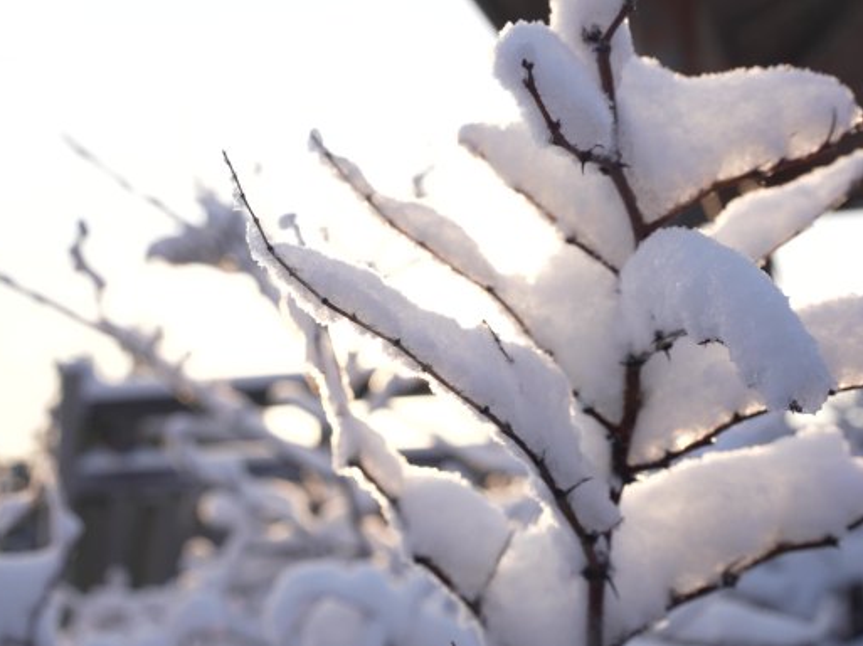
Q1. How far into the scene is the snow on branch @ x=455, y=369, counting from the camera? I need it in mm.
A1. 598 millimetres.

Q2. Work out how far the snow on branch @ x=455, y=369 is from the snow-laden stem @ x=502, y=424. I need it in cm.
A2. 2.5 centimetres.

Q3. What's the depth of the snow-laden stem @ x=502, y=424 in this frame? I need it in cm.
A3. 59.6 centimetres.

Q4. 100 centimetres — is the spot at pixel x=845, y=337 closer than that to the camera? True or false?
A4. True.

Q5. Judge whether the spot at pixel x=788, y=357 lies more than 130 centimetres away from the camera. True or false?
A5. False.

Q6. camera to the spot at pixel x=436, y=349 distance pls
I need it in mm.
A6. 599 millimetres.

